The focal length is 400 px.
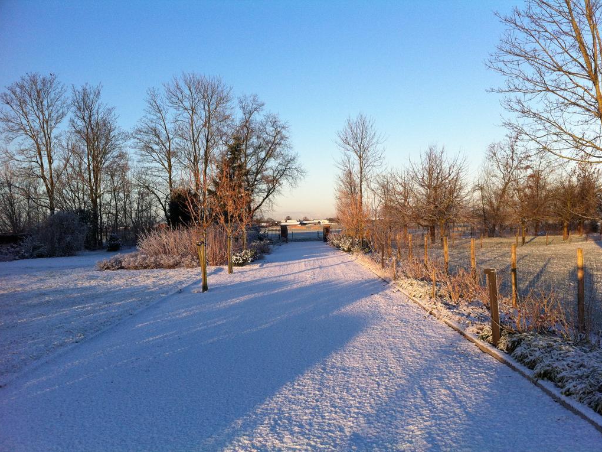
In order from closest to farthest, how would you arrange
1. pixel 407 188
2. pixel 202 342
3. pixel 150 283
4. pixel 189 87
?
pixel 202 342, pixel 150 283, pixel 407 188, pixel 189 87

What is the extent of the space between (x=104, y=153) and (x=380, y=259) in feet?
94.0

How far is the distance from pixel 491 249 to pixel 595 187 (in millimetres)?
6769

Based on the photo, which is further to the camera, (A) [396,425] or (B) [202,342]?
(B) [202,342]

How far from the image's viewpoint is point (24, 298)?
1024 centimetres

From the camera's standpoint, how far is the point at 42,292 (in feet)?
36.3

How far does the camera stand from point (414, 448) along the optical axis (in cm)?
304

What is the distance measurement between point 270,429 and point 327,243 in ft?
104

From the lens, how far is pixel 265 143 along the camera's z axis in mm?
37250

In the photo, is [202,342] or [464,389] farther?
[202,342]

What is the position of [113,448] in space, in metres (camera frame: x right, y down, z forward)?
(-1.48, 1.75, 3.14)

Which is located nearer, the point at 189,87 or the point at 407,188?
the point at 407,188

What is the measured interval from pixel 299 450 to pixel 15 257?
89.6 ft

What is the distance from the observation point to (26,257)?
24438 millimetres

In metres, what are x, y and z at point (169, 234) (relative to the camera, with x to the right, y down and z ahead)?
(-6.35, 0.40, 19.16)

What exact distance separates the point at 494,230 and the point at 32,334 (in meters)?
41.1

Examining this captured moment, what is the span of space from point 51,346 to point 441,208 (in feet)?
79.8

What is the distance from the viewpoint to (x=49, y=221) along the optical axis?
2528 centimetres

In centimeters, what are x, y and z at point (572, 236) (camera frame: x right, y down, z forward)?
(2270, 89, 3325)

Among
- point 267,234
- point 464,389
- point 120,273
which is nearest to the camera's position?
point 464,389

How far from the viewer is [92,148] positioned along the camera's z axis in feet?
111

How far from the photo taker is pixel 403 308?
817cm

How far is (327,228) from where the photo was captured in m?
39.4
